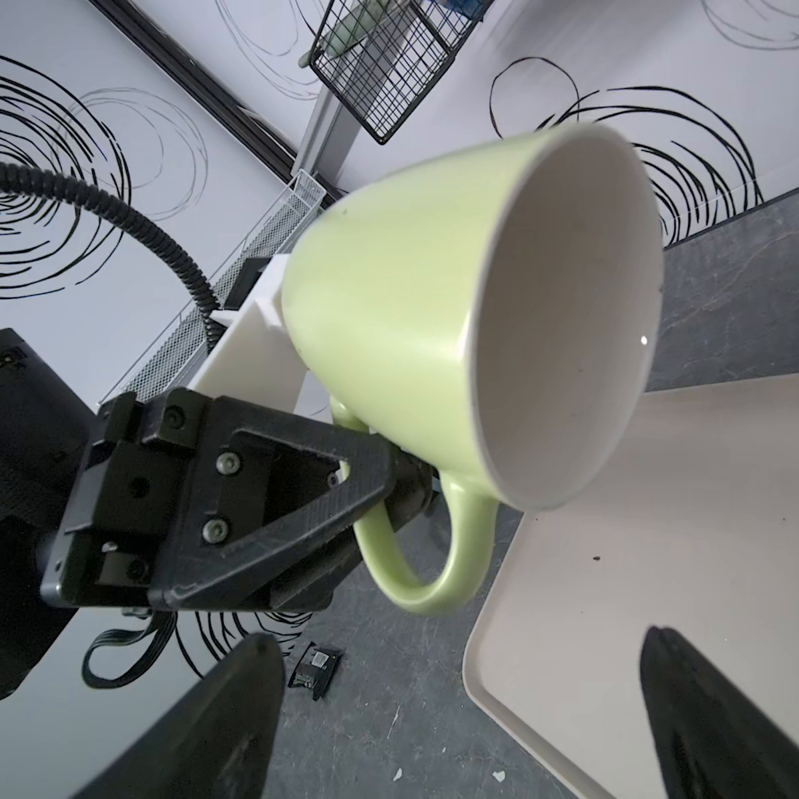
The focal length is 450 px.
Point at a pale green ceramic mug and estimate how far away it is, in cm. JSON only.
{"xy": [471, 283], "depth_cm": 7.8}
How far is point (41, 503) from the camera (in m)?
0.184
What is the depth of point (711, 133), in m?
0.468
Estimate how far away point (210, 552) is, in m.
0.140
